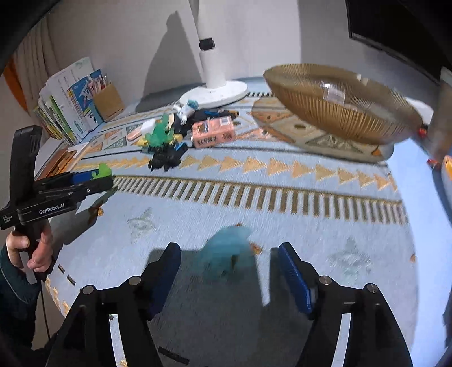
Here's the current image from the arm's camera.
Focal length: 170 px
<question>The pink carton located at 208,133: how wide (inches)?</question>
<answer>It measures about 2.2 in.</answer>
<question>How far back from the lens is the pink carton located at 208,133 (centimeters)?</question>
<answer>The camera is 21.3 cm from the pink carton located at 208,133.</answer>
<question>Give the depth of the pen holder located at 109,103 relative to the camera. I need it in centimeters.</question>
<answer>The depth is 42.4 cm.</answer>
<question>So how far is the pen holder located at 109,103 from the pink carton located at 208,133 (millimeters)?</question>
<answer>My estimate is 497 mm.</answer>
